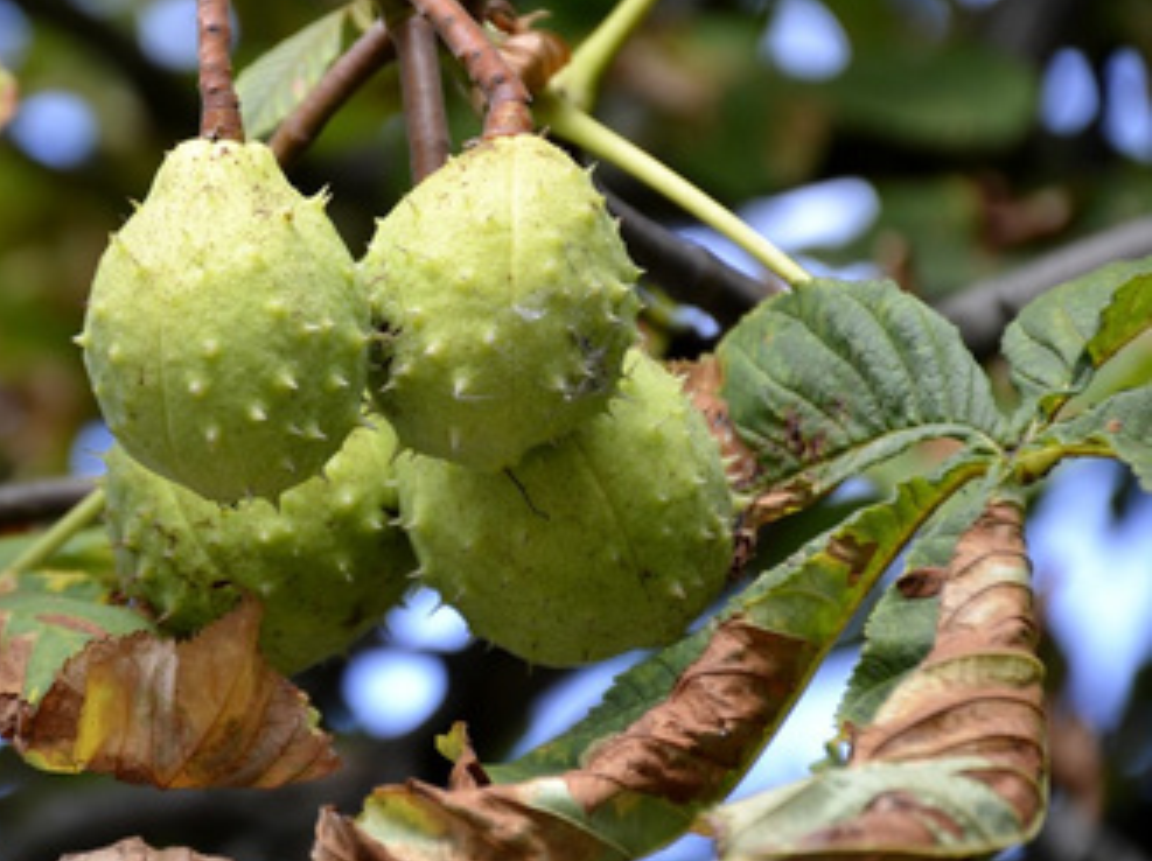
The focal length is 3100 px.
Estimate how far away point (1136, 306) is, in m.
0.472
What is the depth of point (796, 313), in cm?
51.4
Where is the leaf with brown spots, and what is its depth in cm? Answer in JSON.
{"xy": [92, 670], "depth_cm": 48.3}
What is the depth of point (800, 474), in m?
0.505
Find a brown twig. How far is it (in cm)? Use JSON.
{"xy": [421, 96], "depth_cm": 51.0}
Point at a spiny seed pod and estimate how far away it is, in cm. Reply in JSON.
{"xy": [229, 327], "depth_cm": 45.0}
